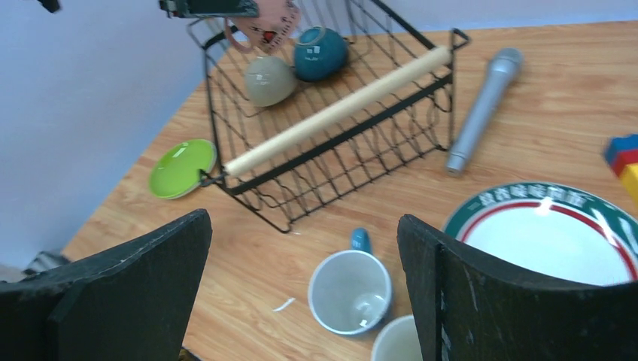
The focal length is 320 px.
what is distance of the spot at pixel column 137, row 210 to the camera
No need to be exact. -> ~67 cm
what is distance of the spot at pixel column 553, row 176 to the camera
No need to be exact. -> ~41 cm
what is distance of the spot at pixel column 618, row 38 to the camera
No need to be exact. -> ~49 cm
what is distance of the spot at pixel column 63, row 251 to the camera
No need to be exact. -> ~69 cm
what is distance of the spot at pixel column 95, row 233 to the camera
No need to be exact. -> ~68 cm
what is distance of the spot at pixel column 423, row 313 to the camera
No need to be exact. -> ~11 cm
